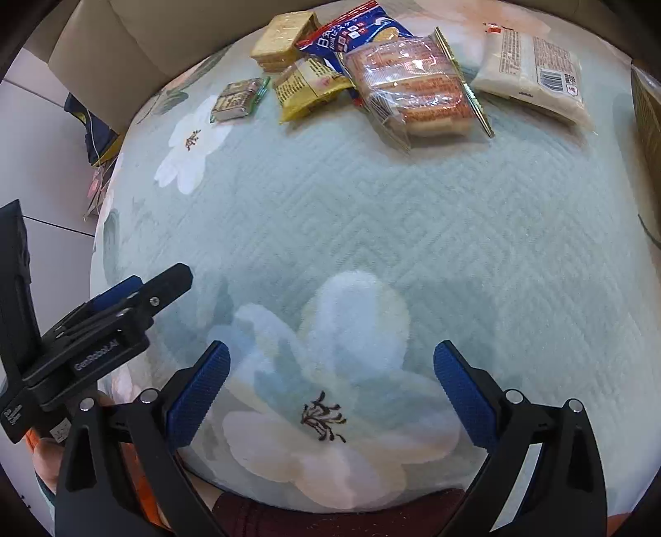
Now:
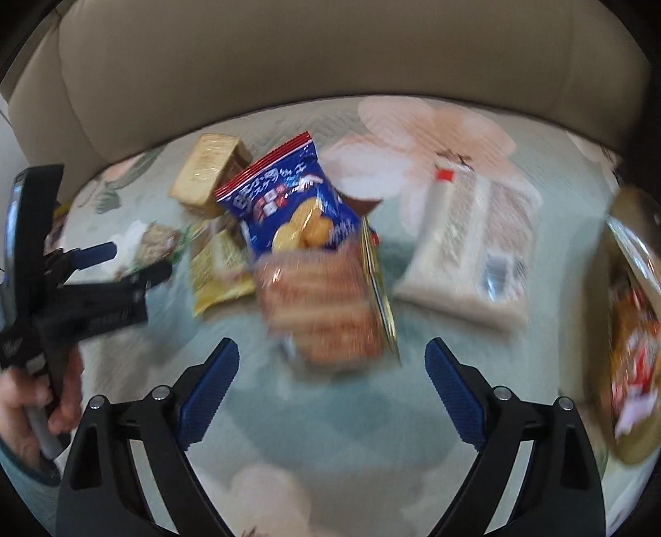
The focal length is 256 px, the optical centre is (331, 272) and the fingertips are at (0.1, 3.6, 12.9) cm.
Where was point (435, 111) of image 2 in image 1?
[479, 2]
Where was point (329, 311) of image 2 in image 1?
[422, 75]
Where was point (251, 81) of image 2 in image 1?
out of view
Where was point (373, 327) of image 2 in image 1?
[463, 93]
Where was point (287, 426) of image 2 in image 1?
[382, 213]
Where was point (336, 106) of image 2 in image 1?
out of view
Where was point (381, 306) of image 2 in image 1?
[465, 86]
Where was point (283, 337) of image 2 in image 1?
[380, 97]
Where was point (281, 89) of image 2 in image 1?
out of view
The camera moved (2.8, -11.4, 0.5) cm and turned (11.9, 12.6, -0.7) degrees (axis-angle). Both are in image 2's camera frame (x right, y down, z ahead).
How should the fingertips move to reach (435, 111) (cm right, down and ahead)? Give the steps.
In image 1: (479, 2)
Lens distortion: too large to triangulate
Depth by eye ≈ 21.3 cm
Right of the camera ≈ 11.0 cm
Down from the camera ≈ -16.9 cm
Offset = (right, down, depth) − fingertips = (11.0, -16.9, 21.3) − (0.1, 3.6, 12.9) = (10.9, -20.5, 8.4) cm
Would closing now pinch that exact spot? no
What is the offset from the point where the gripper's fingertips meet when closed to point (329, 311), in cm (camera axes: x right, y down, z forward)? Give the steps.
In image 1: (422, 75)
Lens distortion: too large to triangulate
Depth by eye ≈ 13.9 cm
Right of the camera = (x − centre x) × depth / focal length = (329 − 331) × 13.9 / 256 = -0.1 cm
Down from the camera = (y − centre y) × depth / focal length = (311 − 272) × 13.9 / 256 = 2.1 cm
Offset = (right, down, depth) − fingertips = (-0.1, 2.1, 13.9) − (0.1, 3.6, 12.9) = (-0.2, -1.5, 1.0) cm
Would closing now pinch that exact spot? maybe
